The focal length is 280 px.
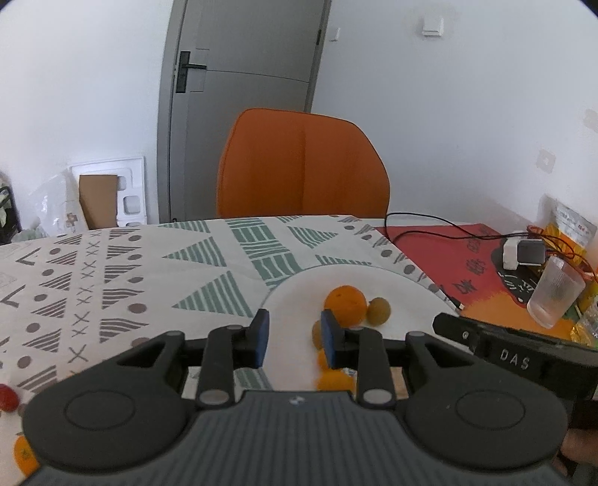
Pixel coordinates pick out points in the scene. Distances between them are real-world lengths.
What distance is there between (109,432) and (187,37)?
158.4cm

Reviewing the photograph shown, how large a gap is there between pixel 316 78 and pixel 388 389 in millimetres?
1730

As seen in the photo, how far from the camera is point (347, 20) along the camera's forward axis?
42.57 inches

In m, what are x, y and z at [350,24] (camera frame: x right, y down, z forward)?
(0.274, -1.181, 1.074)

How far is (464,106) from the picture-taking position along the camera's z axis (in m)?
0.685

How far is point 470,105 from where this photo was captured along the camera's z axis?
66.2cm

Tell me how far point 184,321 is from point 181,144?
138.6 centimetres

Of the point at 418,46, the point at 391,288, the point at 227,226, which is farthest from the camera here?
the point at 418,46

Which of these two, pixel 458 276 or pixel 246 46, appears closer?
pixel 458 276

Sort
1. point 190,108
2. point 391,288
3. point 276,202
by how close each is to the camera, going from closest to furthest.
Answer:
point 391,288 < point 276,202 < point 190,108

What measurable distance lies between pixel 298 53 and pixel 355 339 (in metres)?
1.678

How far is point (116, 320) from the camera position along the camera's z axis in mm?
214

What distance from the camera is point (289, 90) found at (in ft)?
4.674

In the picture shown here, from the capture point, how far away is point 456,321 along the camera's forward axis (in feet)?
0.558

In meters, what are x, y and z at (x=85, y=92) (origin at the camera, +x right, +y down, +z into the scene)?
(-1.088, -0.814, 0.942)

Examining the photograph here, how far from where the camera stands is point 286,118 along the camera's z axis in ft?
2.150

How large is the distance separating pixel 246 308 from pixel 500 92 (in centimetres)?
87.8

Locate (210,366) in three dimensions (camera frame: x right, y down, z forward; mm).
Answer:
(-25, 33, 74)

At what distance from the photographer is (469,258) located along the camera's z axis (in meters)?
0.464

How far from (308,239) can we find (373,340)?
315 mm

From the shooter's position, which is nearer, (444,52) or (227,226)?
(227,226)

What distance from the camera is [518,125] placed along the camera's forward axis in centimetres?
53.1

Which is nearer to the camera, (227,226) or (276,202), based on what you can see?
(227,226)
